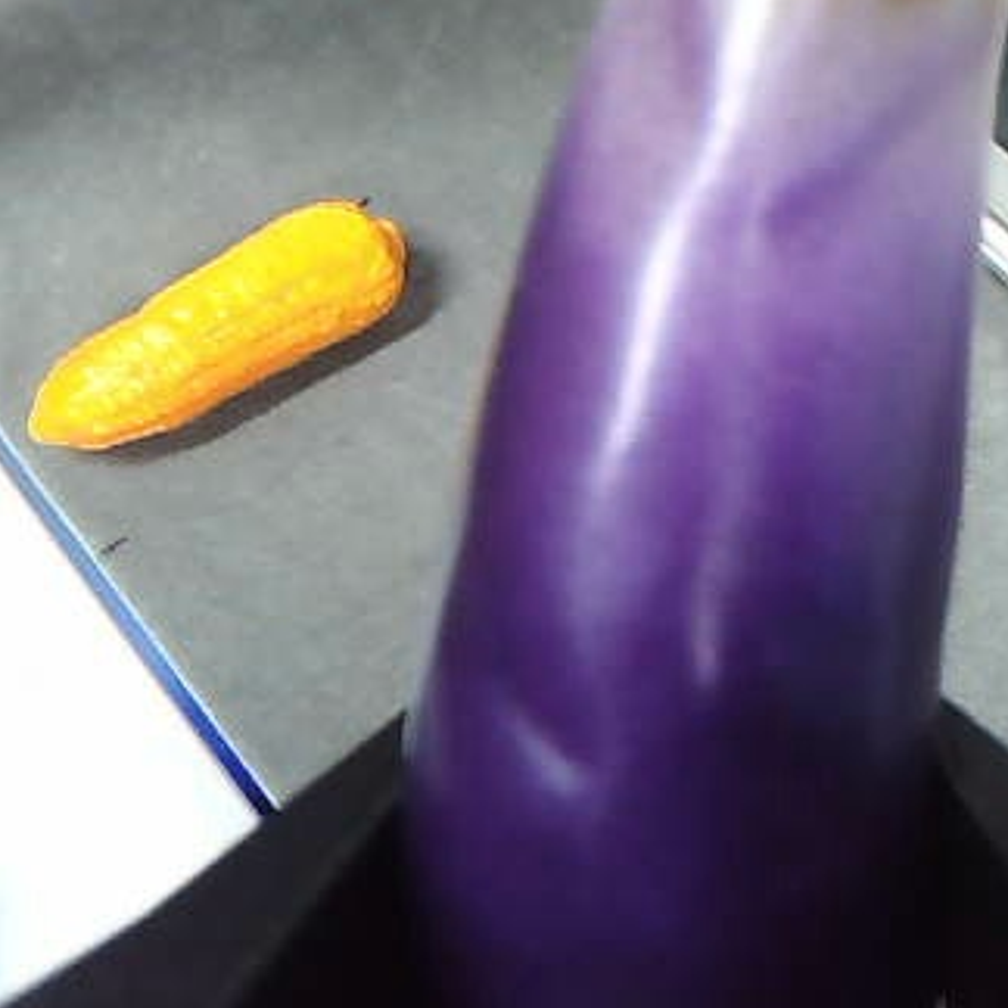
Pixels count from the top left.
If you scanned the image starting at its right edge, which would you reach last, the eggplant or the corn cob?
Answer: The corn cob
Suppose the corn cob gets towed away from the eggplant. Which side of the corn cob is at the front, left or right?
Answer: Left
